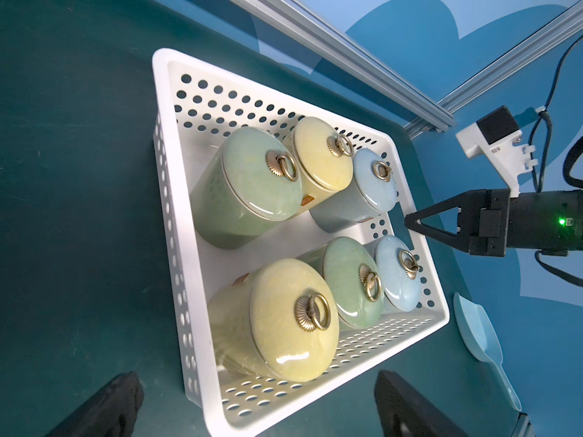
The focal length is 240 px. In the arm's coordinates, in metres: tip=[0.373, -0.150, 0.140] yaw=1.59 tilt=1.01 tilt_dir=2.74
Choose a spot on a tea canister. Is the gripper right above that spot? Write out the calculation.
Tea canister: pixel (274, 321)
Spot straight below the gripper: (215, 371)
Gap right in the picture ≈ 0.034 m
Gap up in the picture ≈ 0.024 m
Picture right, in the arm's axes = (cos(yaw), sin(yaw)) = (cos(1.59), sin(1.59)) = (-0.019, 1.000)
Picture up, in the arm's axes = (-sin(yaw), cos(yaw)) = (-1.000, -0.019)
Move = gap right · picture right + gap up · picture up = 0.034 · (-0.019, 1.000) + 0.024 · (-1.000, -0.019) = (-0.025, 0.034) m
Target = tip + move = (0.373, -0.150) + (-0.025, 0.034) = (0.348, -0.116) m
Distance to move = √((-0.025)² + 0.034²) = 0.042 m
Lined up (within 0.02 m)? 0.042 ≥ 0.02, so no
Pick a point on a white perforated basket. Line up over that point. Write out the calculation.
White perforated basket: pixel (209, 105)
Spot straight below the gripper: (215, 371)
Gap right in the picture ≈ -0.007 m
Gap up in the picture ≈ 0.210 m
Picture right, in the arm's axes = (cos(yaw), sin(yaw)) = (cos(1.59), sin(1.59)) = (-0.019, 1.000)
Picture up, in the arm's axes = (-sin(yaw), cos(yaw)) = (-1.000, -0.019)
Move = gap right · picture right + gap up · picture up = -0.007 · (-0.019, 1.000) + 0.210 · (-1.000, -0.019) = (-0.210, -0.011) m
Target = tip + move = (0.373, -0.150) + (-0.210, -0.011) = (0.163, -0.161) m
Distance to move = √((-0.210)² + (-0.011)²) = 0.210 m
Already lined up (within 0.02 m)? 0.210 ≥ 0.02, so no
